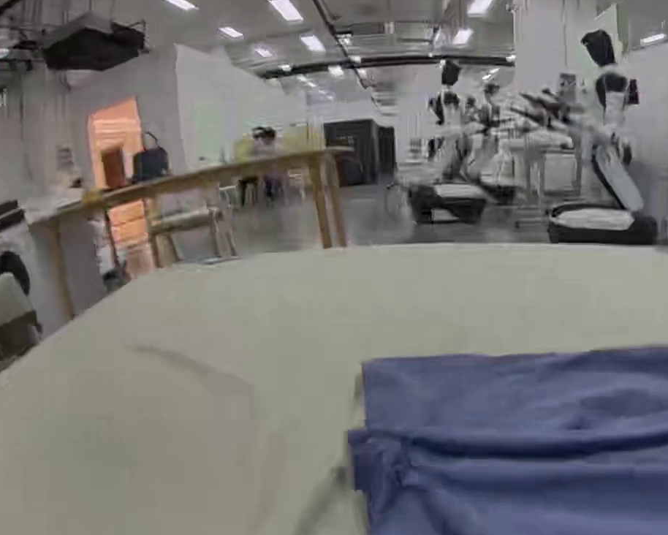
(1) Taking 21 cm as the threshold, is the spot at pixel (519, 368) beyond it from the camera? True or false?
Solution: True.
